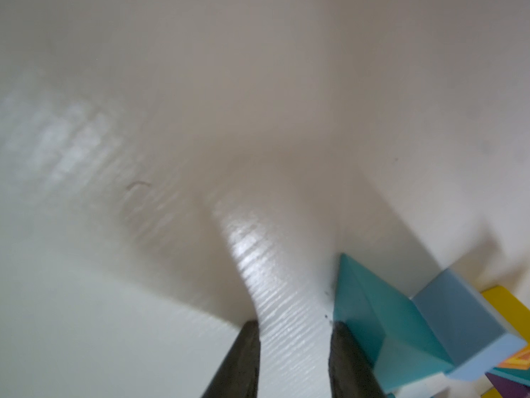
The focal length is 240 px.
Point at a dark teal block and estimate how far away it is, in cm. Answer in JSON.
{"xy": [389, 328], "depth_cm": 7.4}
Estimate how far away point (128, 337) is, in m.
0.08
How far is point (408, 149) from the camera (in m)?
0.07
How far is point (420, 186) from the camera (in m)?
0.08
